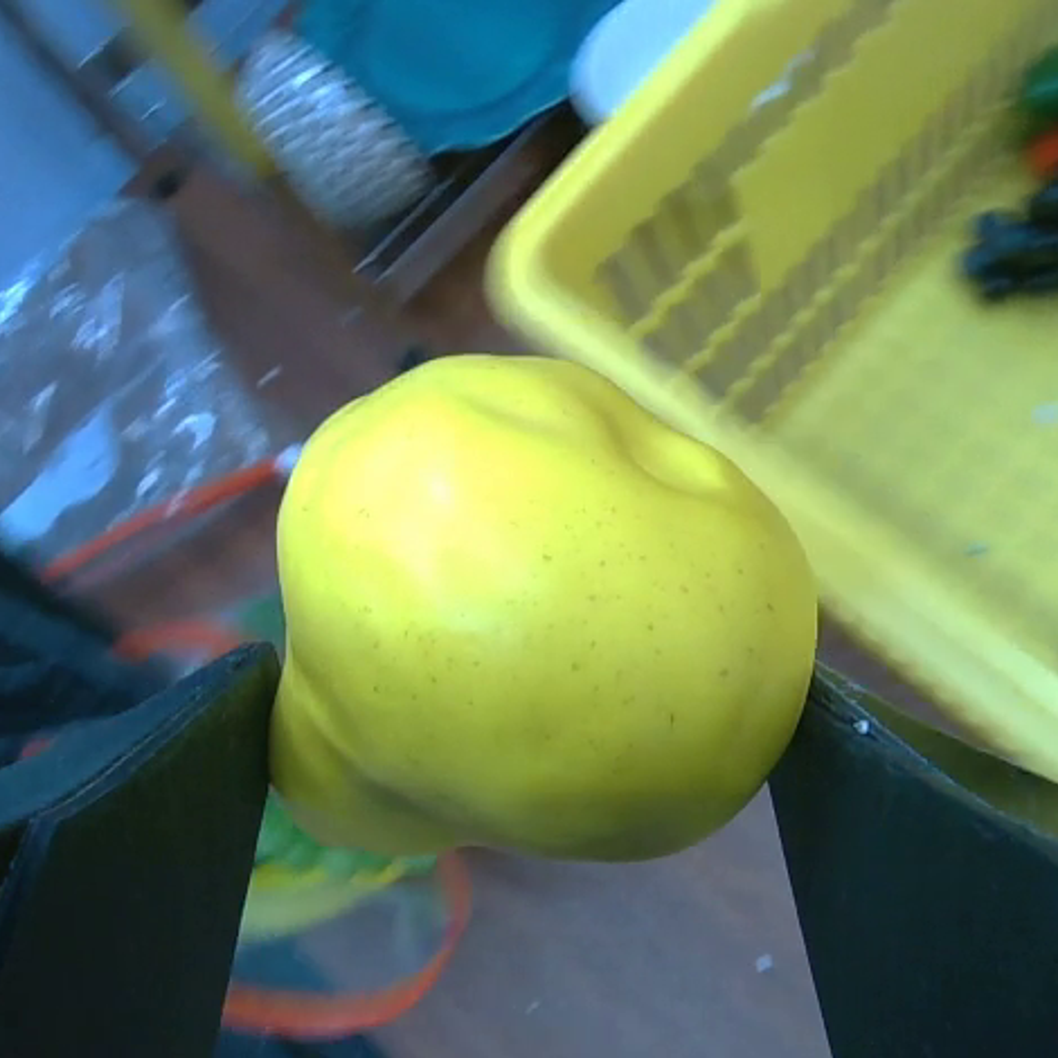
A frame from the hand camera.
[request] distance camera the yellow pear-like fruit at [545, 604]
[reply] 10.1 cm
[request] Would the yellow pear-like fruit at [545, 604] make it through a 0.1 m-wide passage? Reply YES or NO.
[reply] YES
